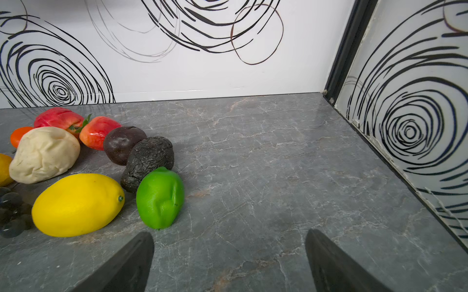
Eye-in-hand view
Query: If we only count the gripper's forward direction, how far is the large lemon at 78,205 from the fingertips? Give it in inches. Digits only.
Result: 2.5
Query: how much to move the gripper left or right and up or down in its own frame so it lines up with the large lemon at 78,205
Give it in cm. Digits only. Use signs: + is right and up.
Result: (-15.9, -4.2)
